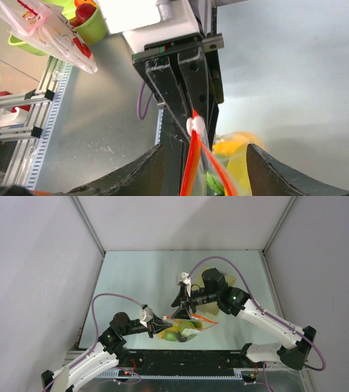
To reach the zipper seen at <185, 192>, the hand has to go left.
